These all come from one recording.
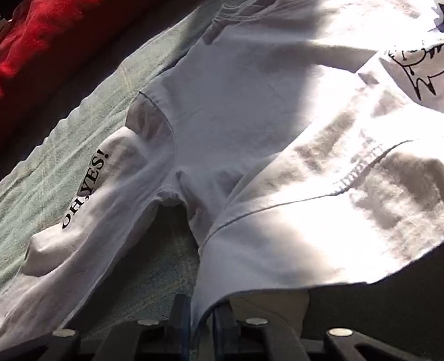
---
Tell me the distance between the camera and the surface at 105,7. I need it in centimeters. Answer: 52.8 centimetres.
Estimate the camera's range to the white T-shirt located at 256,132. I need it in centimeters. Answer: 28.7 centimetres.
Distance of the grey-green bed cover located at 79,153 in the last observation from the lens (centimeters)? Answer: 43.4 centimetres.
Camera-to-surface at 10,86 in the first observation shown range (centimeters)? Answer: 55.2 centimetres.
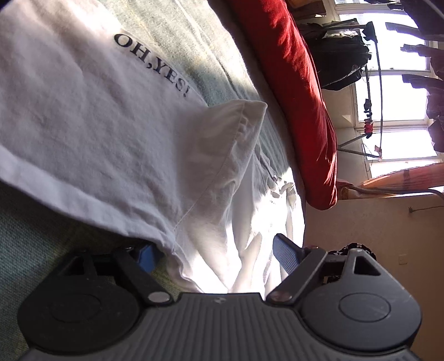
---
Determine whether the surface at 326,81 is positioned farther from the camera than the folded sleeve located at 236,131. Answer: Yes.
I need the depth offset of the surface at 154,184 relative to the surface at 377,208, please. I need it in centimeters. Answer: -133.6 centimetres.
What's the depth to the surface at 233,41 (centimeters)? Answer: 30.1 centimetres.
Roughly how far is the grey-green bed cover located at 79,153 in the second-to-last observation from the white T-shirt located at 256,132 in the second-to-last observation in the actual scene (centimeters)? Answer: 24.2 centimetres.
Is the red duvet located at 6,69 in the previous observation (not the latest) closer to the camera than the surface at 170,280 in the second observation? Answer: No.
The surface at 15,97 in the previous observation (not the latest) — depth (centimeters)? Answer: 55.9 centimetres.
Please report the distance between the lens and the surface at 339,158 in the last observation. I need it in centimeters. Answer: 208.3 centimetres.
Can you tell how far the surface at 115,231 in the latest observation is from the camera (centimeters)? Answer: 10.4 centimetres.
